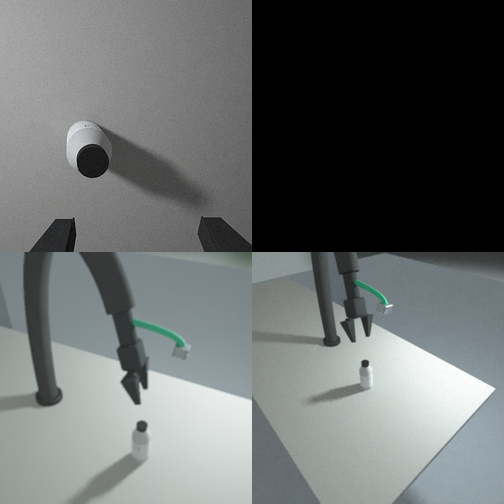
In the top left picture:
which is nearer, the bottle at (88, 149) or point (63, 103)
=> bottle at (88, 149)
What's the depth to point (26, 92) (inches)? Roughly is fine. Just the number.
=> 12
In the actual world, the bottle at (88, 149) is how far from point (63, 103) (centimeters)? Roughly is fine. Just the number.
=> 13
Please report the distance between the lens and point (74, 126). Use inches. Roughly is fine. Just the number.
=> 12
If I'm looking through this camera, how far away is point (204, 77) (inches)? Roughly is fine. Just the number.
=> 14
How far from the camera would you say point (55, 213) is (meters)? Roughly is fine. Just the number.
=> 0.34
